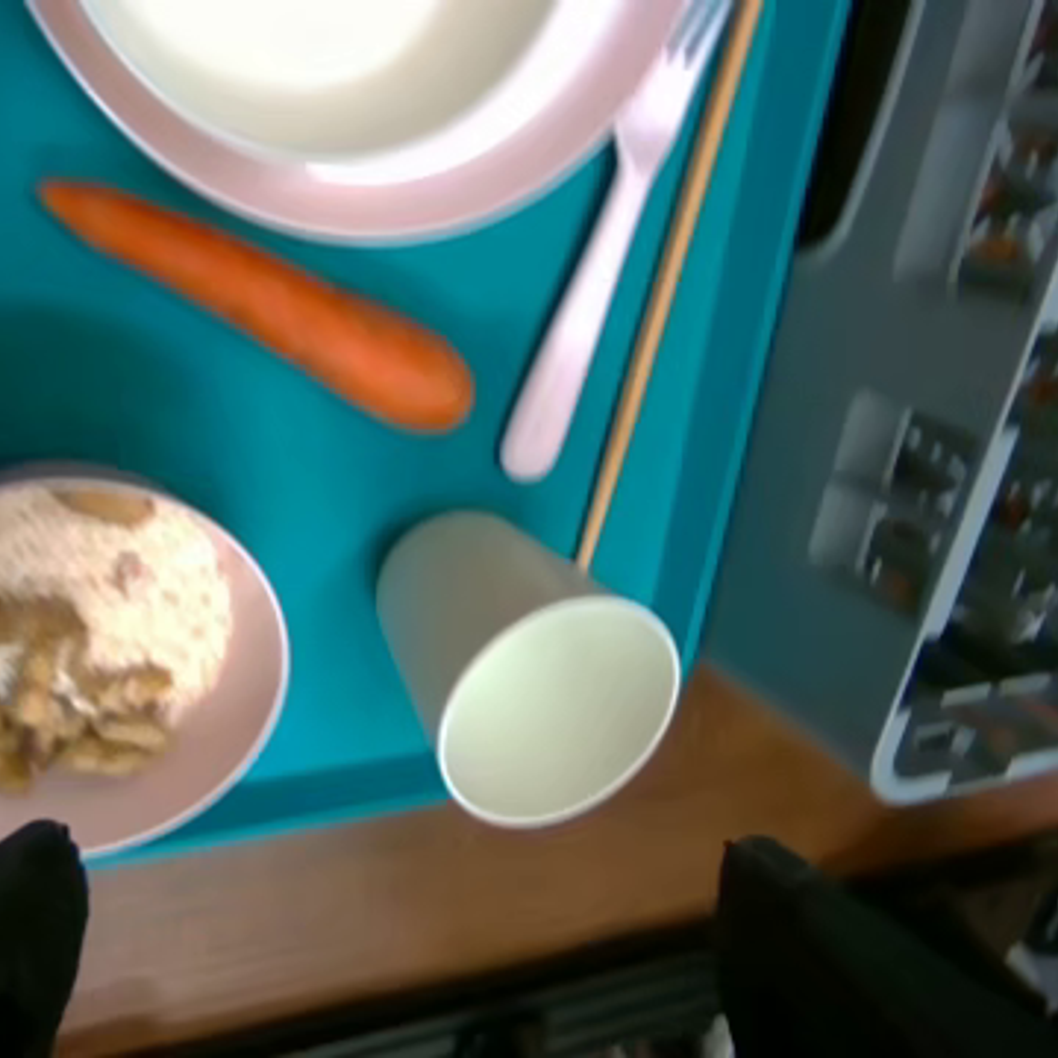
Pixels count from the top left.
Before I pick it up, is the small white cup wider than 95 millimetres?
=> no
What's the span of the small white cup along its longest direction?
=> about 99 millimetres
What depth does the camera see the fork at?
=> about 283 millimetres
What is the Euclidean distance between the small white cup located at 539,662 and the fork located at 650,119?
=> about 166 millimetres
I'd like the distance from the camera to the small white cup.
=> about 286 millimetres
